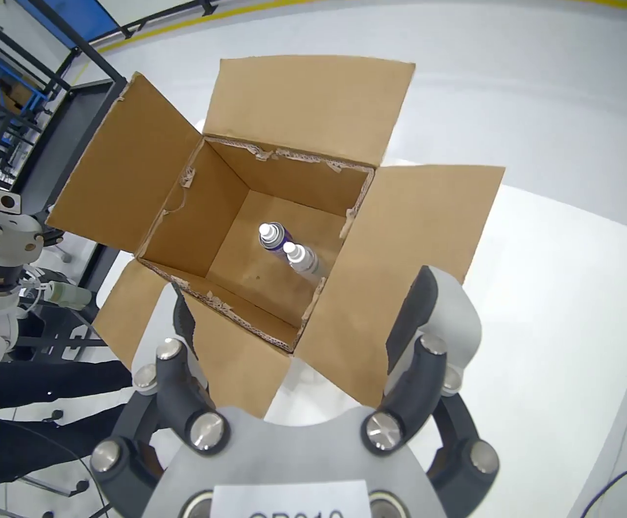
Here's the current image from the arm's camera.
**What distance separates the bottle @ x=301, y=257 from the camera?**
315 mm

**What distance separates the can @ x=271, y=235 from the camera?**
347 mm

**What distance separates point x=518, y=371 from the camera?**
302 mm

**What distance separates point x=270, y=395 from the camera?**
240 mm

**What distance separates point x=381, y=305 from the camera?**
225 mm

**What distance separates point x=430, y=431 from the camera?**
318 mm

